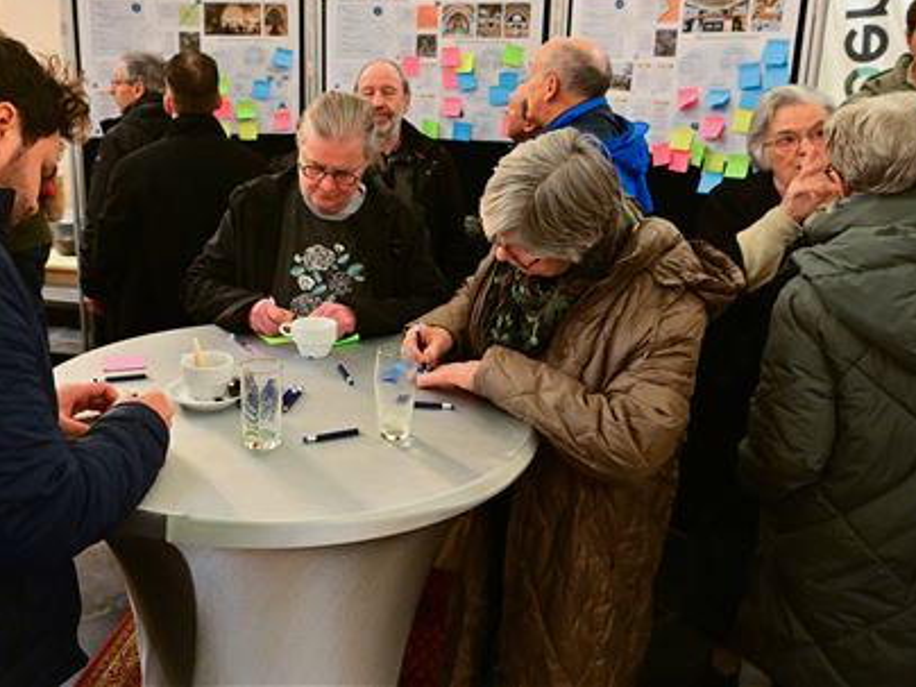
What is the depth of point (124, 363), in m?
1.688
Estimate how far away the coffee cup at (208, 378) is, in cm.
146.9
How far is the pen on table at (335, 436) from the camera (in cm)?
136.4
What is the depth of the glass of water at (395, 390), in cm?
137.1
